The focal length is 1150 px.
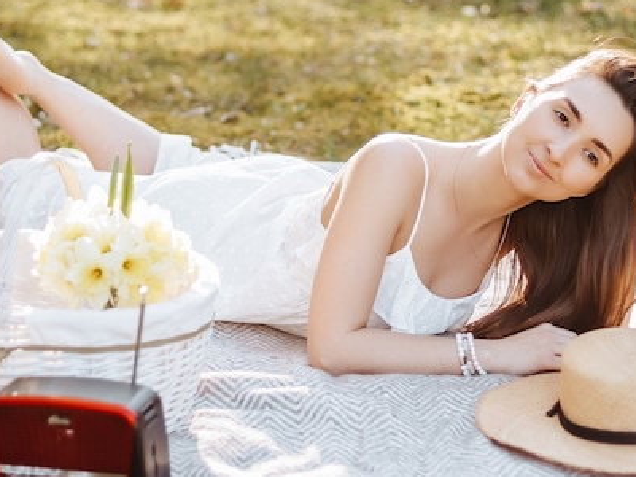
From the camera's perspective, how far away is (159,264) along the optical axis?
2851mm

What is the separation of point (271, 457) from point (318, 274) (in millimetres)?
668

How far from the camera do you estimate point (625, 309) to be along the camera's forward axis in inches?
149

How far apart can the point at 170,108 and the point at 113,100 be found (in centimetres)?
35

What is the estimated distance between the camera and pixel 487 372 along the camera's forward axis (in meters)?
3.59

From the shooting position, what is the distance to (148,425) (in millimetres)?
2613

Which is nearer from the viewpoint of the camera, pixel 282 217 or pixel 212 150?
pixel 282 217

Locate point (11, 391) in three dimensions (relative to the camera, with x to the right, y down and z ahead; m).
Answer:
(-0.70, 0.35, 2.64)

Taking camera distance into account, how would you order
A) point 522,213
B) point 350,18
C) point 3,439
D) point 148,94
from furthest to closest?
point 350,18 > point 148,94 > point 522,213 > point 3,439

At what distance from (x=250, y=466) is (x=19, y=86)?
2150 millimetres

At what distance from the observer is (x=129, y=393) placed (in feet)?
8.60

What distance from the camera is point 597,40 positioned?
155 inches

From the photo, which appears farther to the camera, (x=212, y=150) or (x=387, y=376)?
(x=212, y=150)

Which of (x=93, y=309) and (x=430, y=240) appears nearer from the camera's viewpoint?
(x=93, y=309)

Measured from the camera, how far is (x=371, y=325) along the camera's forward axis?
3.86 m

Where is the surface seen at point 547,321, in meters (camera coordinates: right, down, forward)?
(0.76, 0.28, 3.83)

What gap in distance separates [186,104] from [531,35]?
93.0 inches

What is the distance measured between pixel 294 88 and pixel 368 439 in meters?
3.84

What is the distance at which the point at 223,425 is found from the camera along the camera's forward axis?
317 cm

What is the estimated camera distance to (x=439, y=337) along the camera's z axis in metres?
3.63

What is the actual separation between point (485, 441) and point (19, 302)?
1.31m

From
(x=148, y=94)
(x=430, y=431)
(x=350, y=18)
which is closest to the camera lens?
(x=430, y=431)

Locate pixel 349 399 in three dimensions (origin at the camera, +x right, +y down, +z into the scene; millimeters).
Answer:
(90, 468, 3328)
